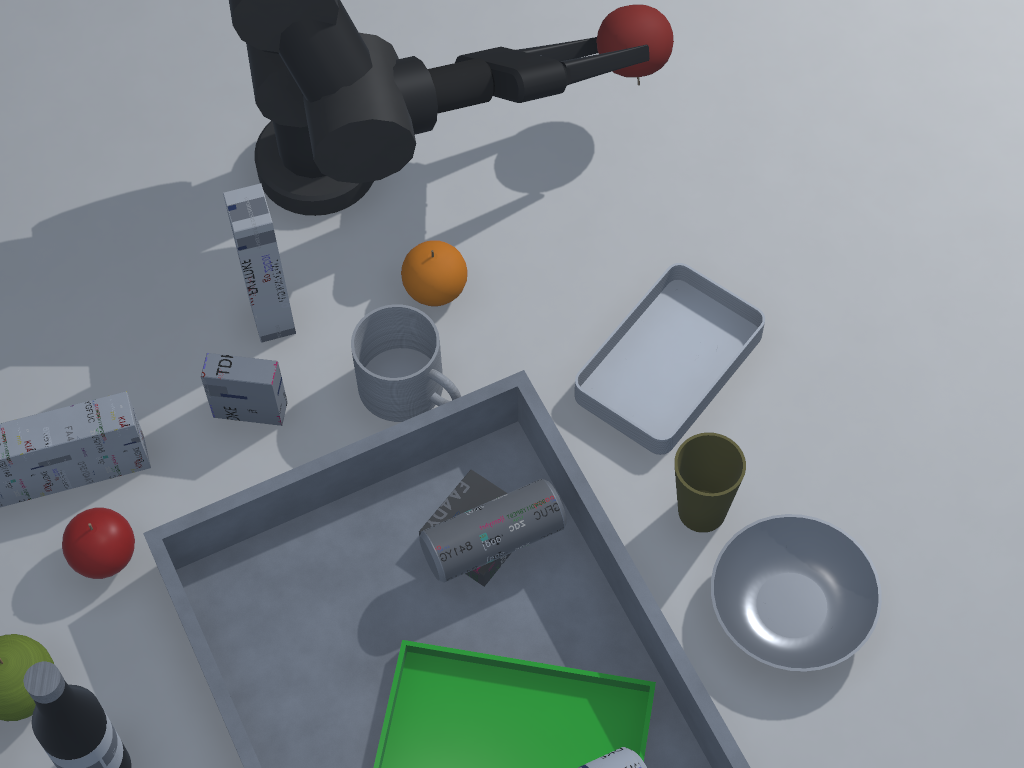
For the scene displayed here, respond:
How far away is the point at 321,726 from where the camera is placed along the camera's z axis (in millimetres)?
1764

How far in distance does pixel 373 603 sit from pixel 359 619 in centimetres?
2.1

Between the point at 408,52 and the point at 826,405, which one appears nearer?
the point at 826,405

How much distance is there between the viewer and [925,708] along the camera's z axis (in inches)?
69.66

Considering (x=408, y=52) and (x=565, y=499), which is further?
(x=408, y=52)

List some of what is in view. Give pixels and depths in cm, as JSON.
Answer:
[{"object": "cup", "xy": [707, 474], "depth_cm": 185.6}, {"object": "bowl", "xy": [796, 592], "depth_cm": 182.4}]

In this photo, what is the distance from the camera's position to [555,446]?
71.89 inches

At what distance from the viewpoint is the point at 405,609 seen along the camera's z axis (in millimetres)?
1822

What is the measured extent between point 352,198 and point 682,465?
0.492 metres

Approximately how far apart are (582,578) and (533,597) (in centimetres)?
5.1

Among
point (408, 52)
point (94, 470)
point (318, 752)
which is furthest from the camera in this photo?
point (408, 52)

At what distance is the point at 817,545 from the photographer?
183.4cm

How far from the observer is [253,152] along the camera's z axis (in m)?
2.097

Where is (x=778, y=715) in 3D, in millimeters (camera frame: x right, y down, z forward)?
(249, 309, 1768)

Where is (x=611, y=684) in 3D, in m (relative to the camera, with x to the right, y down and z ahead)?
(0.093, 0.281, 1.774)

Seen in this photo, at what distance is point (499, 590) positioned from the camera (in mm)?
1830

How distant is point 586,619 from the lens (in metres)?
1.814

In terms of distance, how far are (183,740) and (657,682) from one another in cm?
44.6
